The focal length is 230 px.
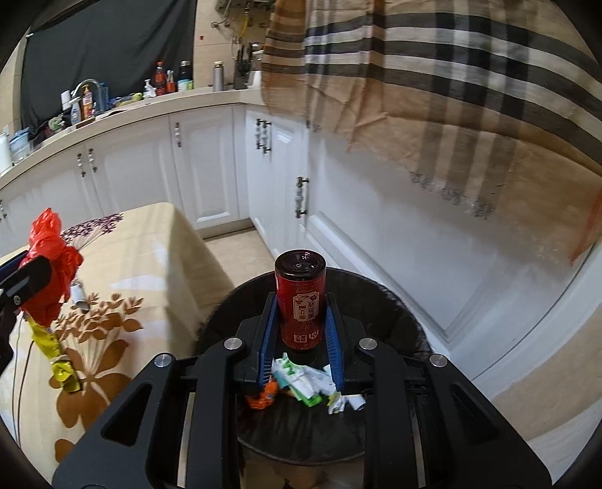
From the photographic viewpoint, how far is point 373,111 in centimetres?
25.3

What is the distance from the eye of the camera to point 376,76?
0.743 ft

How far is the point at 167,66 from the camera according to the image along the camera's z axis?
0.981 metres

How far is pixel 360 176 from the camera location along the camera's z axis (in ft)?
1.309

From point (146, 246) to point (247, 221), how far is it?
106.9 cm

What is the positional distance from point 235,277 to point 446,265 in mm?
939

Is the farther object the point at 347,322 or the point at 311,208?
the point at 311,208

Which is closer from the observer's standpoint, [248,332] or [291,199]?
[248,332]

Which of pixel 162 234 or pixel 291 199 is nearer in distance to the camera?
pixel 162 234

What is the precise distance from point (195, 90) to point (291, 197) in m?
1.148

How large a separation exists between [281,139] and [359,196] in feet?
1.214

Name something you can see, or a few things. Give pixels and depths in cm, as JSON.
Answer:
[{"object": "black trash bin", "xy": [406, 331], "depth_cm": 26.8}, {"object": "red can", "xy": [299, 301], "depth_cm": 10.2}]

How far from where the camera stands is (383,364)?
2.63 inches

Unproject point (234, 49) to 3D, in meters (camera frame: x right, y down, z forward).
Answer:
(-0.439, -1.248, 1.057)

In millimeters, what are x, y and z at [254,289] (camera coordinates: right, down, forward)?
(-69, 67, 323)

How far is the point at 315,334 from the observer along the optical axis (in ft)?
0.372

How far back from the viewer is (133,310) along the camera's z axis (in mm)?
172

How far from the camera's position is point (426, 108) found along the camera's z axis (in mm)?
191
